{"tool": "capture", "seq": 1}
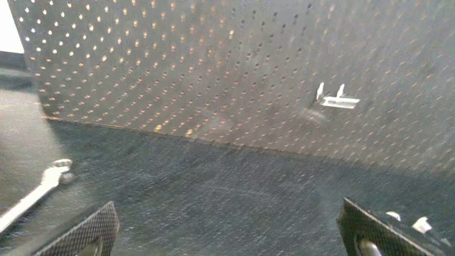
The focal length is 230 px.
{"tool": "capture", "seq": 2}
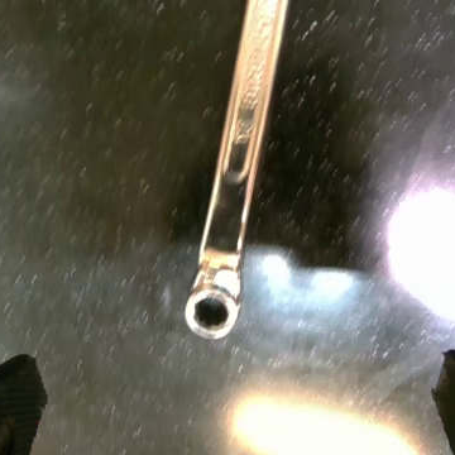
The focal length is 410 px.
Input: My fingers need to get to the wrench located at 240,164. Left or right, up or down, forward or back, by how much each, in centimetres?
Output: The TCP reaches the wrench located at 240,164 after a tool-frame translation of 0.0 cm right, 3.7 cm up and 4.8 cm forward.
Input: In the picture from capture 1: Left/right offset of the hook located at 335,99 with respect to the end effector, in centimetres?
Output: Taken left-right from the claw, the hook located at 335,99 is located 14.0 cm right.
